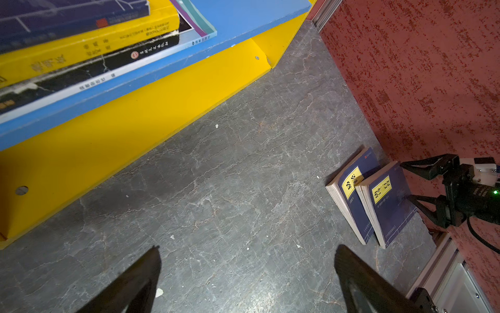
Input: left or right: which way does the thin navy book at column 103, row 13 go to reach the blue-swirl book at column 384, row 189?
Output: Right
Input: Direction in the image for moving the thin navy book at column 103, row 13 to the blue-swirl book at column 384, row 189? Answer up or down.
Output: Down
Input: i need to know: does the thin navy book at column 103, row 13 go farther from the camera or closer to the camera when it's moved to the blue-swirl book at column 384, row 189?
Output: Farther
